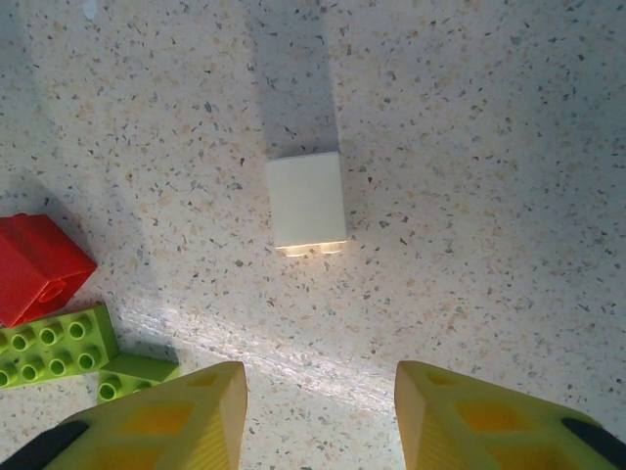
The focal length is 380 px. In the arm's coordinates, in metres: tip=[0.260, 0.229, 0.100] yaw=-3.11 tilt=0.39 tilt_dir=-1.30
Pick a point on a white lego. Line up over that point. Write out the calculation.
White lego: at (306, 201)
Going straight down, the gripper lands at: (337, 296)
Gap right in the picture ≈ -0.013 m
Gap up in the picture ≈ 0.044 m
Picture right, in the arm's axes = (cos(yaw), sin(yaw)) = (cos(-3.11), sin(-3.11)) = (-1.000, -0.032)
Picture up, in the arm's axes = (-sin(yaw), cos(yaw)) = (0.032, -1.000)
Move = gap right × picture right + gap up × picture up = -0.013 × (-1.000, -0.032) + 0.044 × (0.032, -1.000) = (0.014, -0.044) m
Goal = tip + move = (0.260, 0.229) + (0.014, -0.044) = (0.274, 0.185) m
Distance to move = √(0.014² + (-0.044)²) = 0.046 m
Already lined up (within 0.02 m)? 0.046 ≥ 0.02, so no
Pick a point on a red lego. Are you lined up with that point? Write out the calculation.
Red lego: at (39, 264)
Going straight down, the gripper lands at: (337, 296)
Gap right in the picture ≈ -0.128 m
Gap up in the picture ≈ 0.018 m
Picture right, in the arm's axes = (cos(yaw), sin(yaw)) = (cos(-3.11), sin(-3.11)) = (-1.000, -0.032)
Picture up, in the arm's axes = (-sin(yaw), cos(yaw)) = (0.032, -1.000)
Move = gap right × picture right + gap up × picture up = -0.128 × (-1.000, -0.032) + 0.018 × (0.032, -1.000) = (0.129, -0.014) m
Goal = tip + move = (0.260, 0.229) + (0.129, -0.014) = (0.389, 0.215) m
Distance to move = √(0.129² + (-0.014)²) = 0.130 m
Lined up (within 0.02 m)? 0.130 ≥ 0.02, so no
